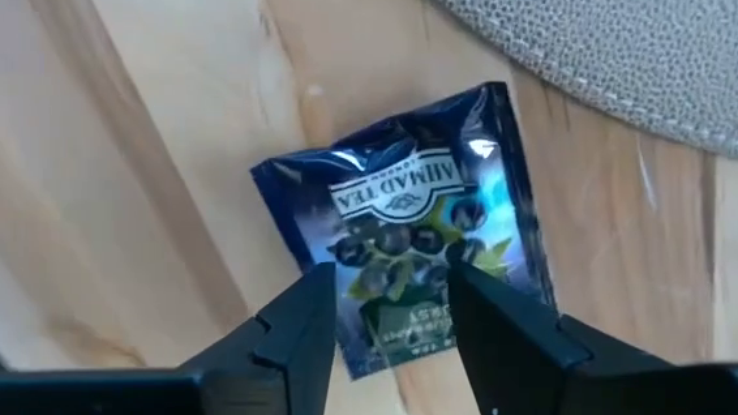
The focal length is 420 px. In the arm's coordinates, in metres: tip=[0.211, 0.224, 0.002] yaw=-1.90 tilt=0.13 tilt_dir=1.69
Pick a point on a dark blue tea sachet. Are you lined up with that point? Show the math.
Dark blue tea sachet: pixel (404, 264)
Spot straight below the gripper: (400, 274)
Error right in the image ≈ 0.001 m
Error up in the image ≈ 0.003 m
Image right, in the arm's axes = (cos(yaw), sin(yaw)) = (cos(-1.90), sin(-1.90)) = (-0.323, -0.946)
Image up, in the arm's axes = (-sin(yaw), cos(yaw)) = (0.946, -0.323)
Move = error right × image right + error up × image up = 0.001 × (-0.323, -0.946) + 0.003 × (0.946, -0.323) = (0.003, -0.002) m
New position = tip + move = (0.211, 0.224) + (0.003, -0.002) = (0.214, 0.222) m
Distance to move = √(0.003² + (-0.002)²) = 0.004 m
Lined up (within 0.02 m)? 0.004 < 0.02, so yes
